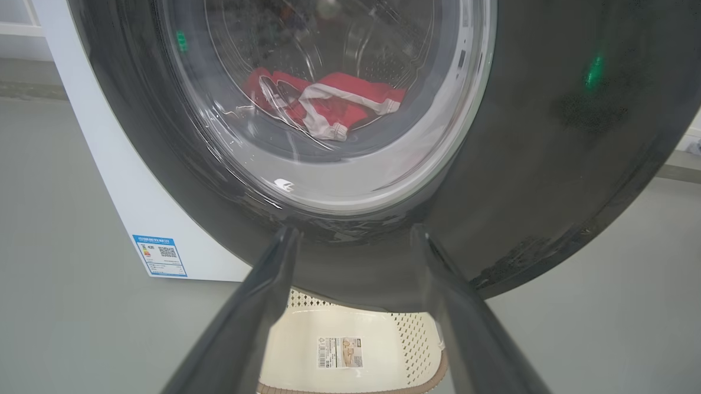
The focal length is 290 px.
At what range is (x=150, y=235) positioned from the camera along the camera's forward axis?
50.0 cm

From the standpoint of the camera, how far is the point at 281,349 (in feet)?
1.69

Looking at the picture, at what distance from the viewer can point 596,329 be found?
61.6 cm

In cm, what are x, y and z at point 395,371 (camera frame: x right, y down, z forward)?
(7.8, 30.2, 50.5)

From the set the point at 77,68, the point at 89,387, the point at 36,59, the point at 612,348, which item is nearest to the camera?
the point at 77,68

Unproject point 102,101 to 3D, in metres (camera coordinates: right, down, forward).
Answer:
(-0.302, -0.116, 0.341)

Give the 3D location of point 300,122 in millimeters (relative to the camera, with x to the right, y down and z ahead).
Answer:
(-80, -118, 460)

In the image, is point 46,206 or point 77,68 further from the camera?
point 46,206

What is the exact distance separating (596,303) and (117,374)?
986mm

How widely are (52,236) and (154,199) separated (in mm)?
424

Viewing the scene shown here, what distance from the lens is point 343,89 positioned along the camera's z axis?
1.449 ft

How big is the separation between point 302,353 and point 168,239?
308 mm

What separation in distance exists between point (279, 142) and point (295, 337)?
35.5 centimetres

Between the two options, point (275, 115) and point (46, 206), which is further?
point (46, 206)

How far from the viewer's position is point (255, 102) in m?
0.45

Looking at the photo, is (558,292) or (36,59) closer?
(558,292)

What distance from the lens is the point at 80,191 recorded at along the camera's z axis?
0.73 meters

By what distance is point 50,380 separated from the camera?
43.5cm

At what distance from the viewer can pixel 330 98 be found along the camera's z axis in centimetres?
44.7

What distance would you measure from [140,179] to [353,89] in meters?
0.34

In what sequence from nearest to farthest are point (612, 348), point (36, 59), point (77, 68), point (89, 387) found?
1. point (77, 68)
2. point (89, 387)
3. point (612, 348)
4. point (36, 59)

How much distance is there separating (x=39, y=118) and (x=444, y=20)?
1.23 meters

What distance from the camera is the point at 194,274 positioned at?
1.878 feet
